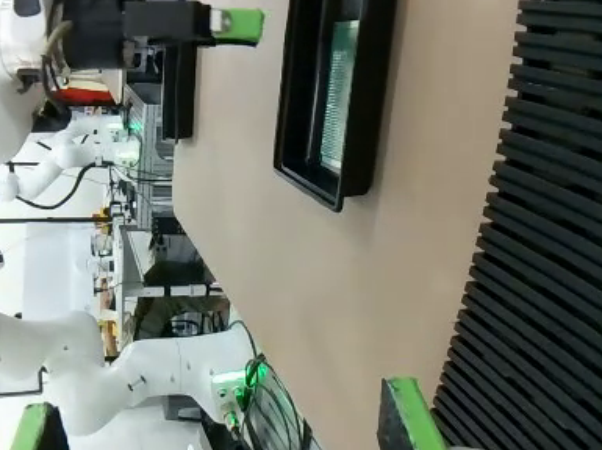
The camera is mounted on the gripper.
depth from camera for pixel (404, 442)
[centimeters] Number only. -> 11.4
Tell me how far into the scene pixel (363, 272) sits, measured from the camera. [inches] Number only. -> 16.8
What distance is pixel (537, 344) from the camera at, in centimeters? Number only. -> 24.0
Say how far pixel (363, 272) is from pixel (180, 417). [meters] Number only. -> 3.389
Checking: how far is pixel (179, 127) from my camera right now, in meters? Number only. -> 0.939
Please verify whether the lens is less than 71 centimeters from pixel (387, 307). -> Yes.
